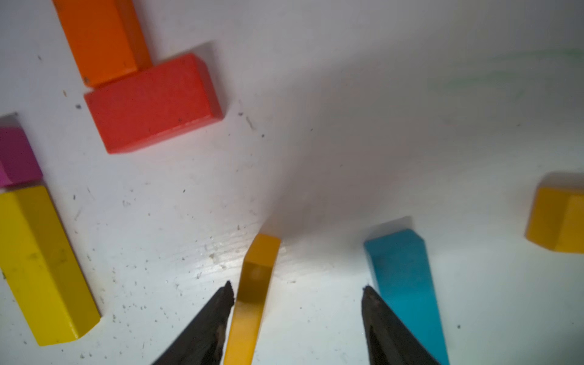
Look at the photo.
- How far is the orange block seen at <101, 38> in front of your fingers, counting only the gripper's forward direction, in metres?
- 0.051 m
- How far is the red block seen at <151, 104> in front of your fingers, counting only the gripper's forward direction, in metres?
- 0.042 m
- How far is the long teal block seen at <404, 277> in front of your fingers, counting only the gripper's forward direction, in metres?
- 0.016 m
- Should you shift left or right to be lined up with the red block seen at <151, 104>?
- Left
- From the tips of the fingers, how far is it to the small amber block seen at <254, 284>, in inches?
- 0.7 in
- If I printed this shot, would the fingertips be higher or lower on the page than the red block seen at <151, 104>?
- Lower
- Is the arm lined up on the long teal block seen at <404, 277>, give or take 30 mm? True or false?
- False
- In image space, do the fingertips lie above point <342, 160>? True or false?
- False
